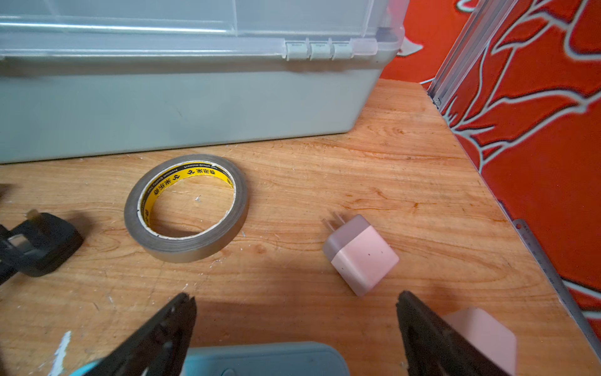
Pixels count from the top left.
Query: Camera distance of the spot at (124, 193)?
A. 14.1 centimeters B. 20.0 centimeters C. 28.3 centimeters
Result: B.
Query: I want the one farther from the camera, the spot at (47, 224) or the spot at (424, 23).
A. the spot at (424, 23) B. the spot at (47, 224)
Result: A.
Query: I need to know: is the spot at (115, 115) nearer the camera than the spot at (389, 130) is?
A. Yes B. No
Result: A.
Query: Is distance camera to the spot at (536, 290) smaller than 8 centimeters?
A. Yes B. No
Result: B.
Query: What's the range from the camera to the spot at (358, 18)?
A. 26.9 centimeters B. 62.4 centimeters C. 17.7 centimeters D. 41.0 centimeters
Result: C.
